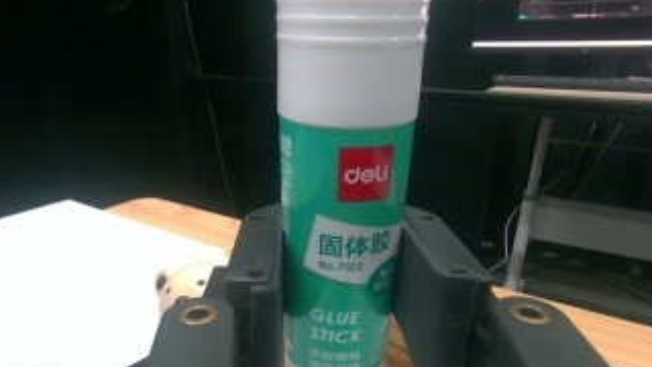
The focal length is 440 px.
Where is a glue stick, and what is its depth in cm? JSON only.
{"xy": [349, 11], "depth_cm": 6.8}
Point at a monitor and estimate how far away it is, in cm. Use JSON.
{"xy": [575, 11], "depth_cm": 121.8}
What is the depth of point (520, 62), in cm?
137.4
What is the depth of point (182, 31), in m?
1.273
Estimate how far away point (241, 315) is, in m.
0.072
